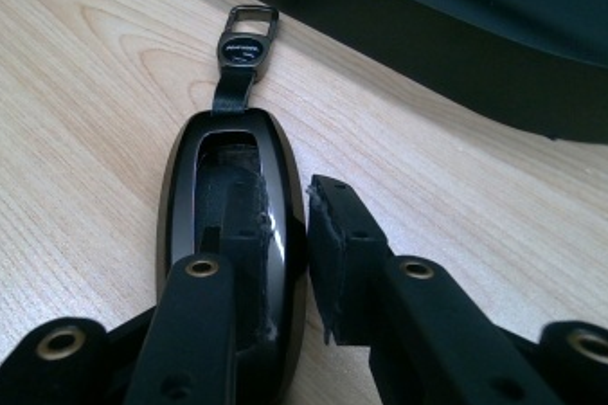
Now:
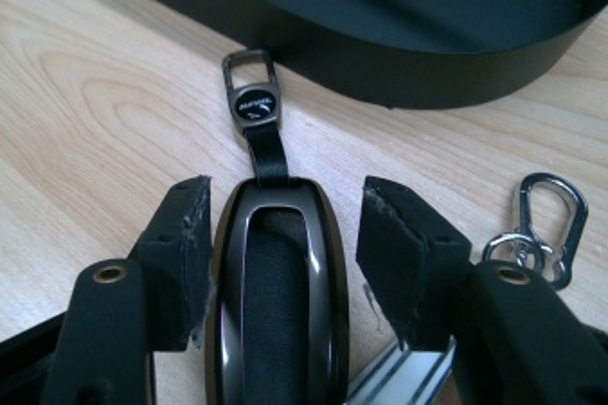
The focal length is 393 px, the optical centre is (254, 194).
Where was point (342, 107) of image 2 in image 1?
[494, 133]
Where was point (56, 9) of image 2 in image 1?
[157, 6]
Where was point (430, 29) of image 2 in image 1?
[590, 54]
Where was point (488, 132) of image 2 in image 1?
out of view
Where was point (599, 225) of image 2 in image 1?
out of view
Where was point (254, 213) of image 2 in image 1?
moved
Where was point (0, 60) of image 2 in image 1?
[96, 53]
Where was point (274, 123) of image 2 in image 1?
moved
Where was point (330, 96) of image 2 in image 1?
[478, 119]
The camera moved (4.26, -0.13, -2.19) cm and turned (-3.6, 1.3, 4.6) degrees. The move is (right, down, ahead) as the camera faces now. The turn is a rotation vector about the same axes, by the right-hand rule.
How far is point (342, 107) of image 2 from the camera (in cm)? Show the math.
Same point in image 1: (494, 133)
Lens distortion: small
With the camera's turn undone = (494, 133) rotated by (3.6, -1.3, -4.6) degrees = (478, 90)
Shift in x = 478 - 342 = 136 px
Pixels from centre = 478 - 254 = 224 px
Depth = (focal length * move right - pixels from centre * move ahead) / shift = (393 * 4.26 - 224 * (-2.19)) / 136 = (1674.18 - (-490.56)) / 136 = 2164.74 / 136 = 15.9 cm
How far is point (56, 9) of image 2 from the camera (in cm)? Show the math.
Same point in image 1: (157, 6)
Lens distortion: small
With the camera's turn undone = (157, 6) rotated by (3.6, -1.3, -4.6) degrees = (128, -17)
Shift in x = 128 - 56 = 72 px
Pixels from centre = 128 - 254 = -126 px
Depth = (focal length * move right - pixels from centre * move ahead) / shift = (393 * 4.26 - (-126) * (-2.19)) / 72 = (1674.18 - 275.94) / 72 = 1398.24 / 72 = 19.4 cm
